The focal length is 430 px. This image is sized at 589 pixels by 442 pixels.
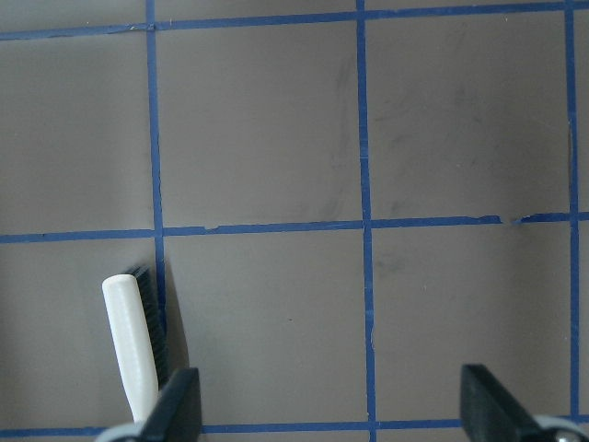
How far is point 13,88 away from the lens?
1.623ft

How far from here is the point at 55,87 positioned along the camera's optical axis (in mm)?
493

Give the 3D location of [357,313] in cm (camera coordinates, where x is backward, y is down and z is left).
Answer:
(-49.7, 11.2, -6.7)

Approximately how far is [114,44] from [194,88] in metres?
0.11

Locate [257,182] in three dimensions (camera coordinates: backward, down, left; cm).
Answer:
(-49.3, -4.1, 5.0)

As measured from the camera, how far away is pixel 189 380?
0.436ft

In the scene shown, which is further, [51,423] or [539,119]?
[51,423]

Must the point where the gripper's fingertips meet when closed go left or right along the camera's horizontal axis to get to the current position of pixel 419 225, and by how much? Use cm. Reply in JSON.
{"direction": "right", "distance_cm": 12.7}

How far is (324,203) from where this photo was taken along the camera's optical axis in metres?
0.49

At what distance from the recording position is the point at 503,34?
0.48m

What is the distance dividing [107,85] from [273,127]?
0.20 meters

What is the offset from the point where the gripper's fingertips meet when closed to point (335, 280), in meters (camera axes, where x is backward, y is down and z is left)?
(-0.337, 0.013, -0.031)

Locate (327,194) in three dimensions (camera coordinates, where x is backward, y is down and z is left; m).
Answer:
(-0.492, -0.027, -0.031)

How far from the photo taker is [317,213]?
1.619ft

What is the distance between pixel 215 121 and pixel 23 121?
0.745ft

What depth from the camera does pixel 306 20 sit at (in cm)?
48.4

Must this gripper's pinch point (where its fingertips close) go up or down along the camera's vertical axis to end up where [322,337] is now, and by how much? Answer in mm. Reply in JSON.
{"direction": "down", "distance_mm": 80}

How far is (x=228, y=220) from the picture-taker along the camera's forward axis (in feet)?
1.63

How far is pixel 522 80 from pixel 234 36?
331 millimetres

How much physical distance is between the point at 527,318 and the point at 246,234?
0.34 metres

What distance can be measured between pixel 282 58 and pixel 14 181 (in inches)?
13.64

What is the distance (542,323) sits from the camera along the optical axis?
49.2 centimetres

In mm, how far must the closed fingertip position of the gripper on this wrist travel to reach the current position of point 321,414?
385
